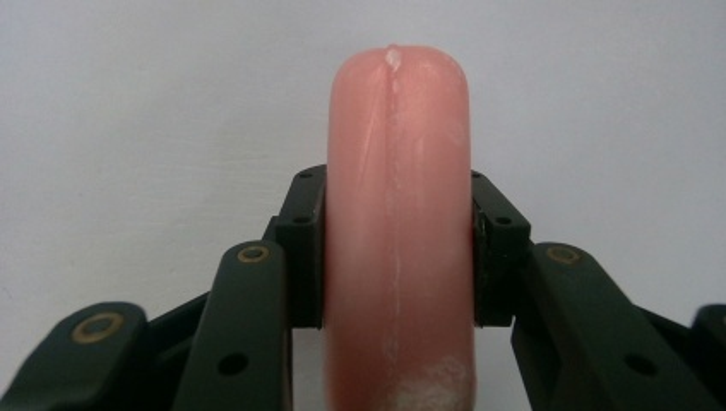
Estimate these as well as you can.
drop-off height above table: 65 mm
Query: Between the pink sausage near [399, 223] and the surface at [492, 228], what's the distance, in meters? Reply in plain English.
Result: As the crow flies, the pink sausage near [399, 223] to the surface at [492, 228] is 0.023 metres.
Query: Please report the distance between the lens and the pink sausage near [399, 223]. [meters] Reply in plain English.
Result: The pink sausage near [399, 223] appears at a camera distance of 0.062 metres.
Query: Find the distance between the surface at [567, 197] and the camera. [meters] Reply in plain English.
Result: The distance from the camera to the surface at [567, 197] comes out to 0.132 metres.
Query: The surface at [293, 103] to the surface at [567, 197], how far, in meters? Reply in plain English.
Result: The surface at [567, 197] lies at a distance from the surface at [293, 103] of about 0.102 metres.
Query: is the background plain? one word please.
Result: yes
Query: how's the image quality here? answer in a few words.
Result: a bit soft and grainy
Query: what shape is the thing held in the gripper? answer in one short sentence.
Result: it's long with a rounded end, kind of like a sausage.
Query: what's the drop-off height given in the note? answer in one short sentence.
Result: the drop-off height is 65 mm.
